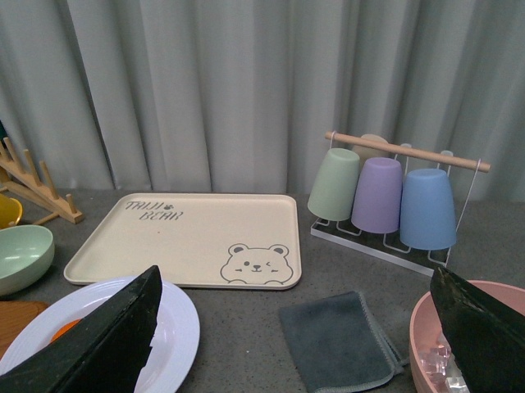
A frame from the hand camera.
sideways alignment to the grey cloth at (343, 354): 3.4 in to the right
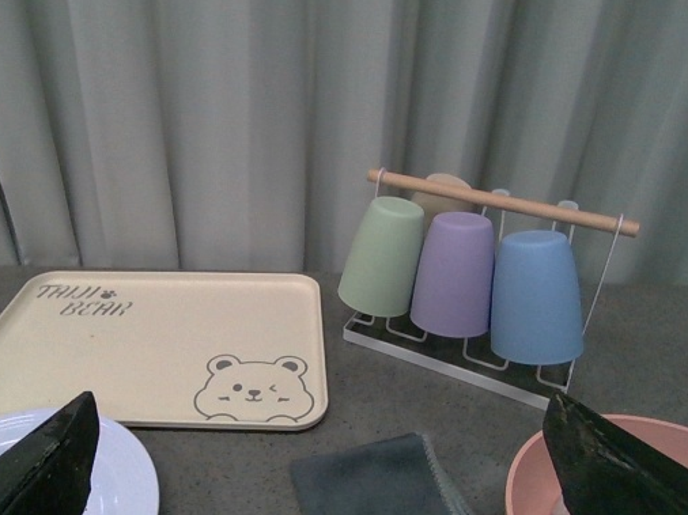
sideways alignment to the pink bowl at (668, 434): 10.4 in to the right
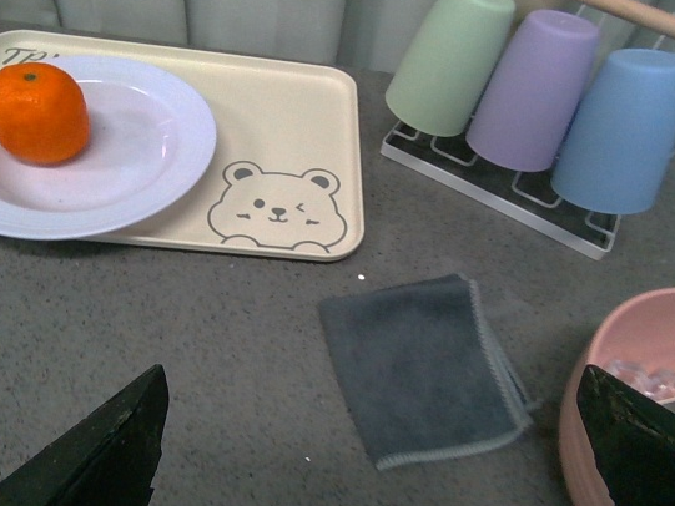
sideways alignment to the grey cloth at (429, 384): 2.5 in to the right
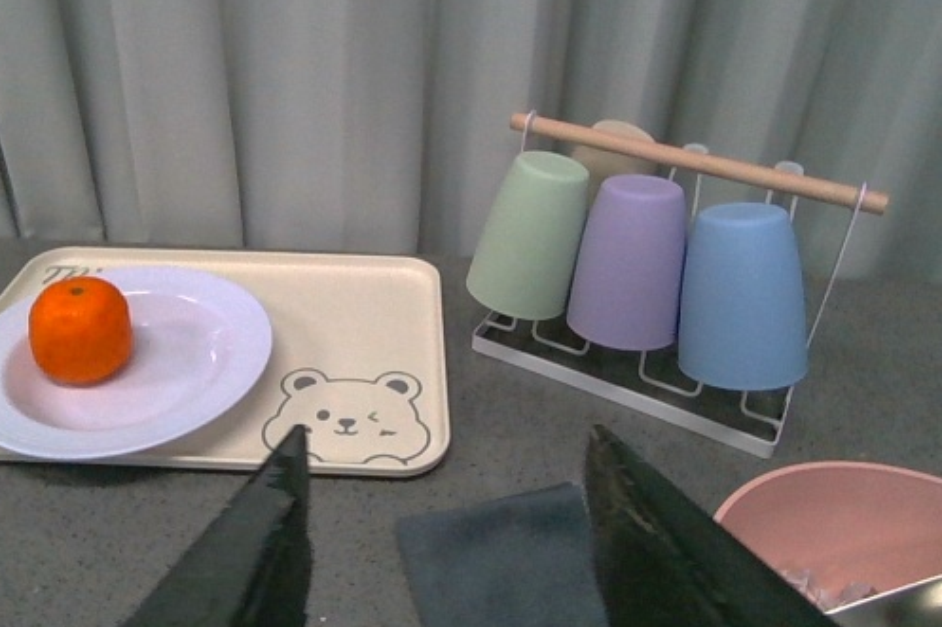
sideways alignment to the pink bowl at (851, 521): 9.3 in to the right
